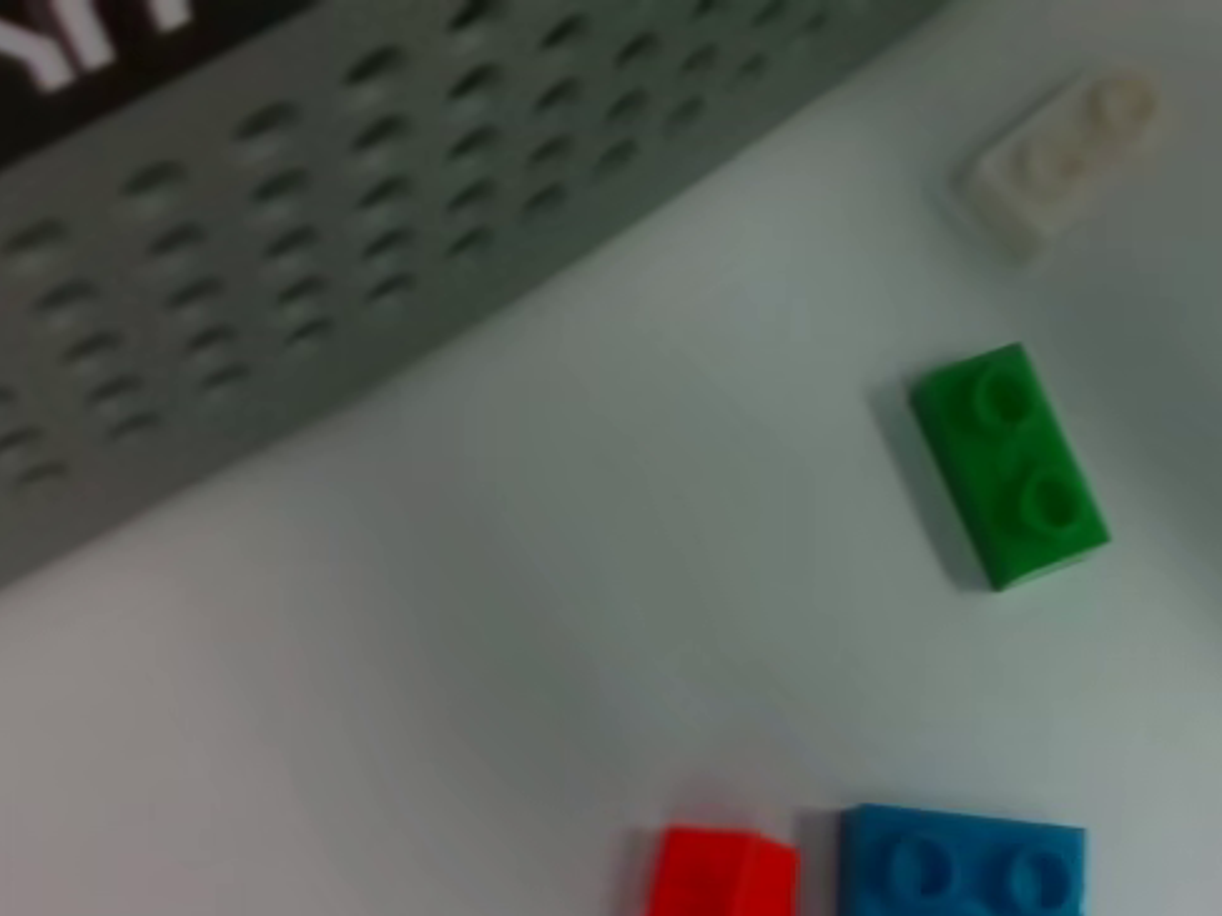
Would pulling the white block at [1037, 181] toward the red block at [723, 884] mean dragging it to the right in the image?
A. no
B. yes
A. no
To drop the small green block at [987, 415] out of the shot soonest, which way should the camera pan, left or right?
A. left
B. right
A. left
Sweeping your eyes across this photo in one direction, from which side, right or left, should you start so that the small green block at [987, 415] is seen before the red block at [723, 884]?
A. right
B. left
A. right
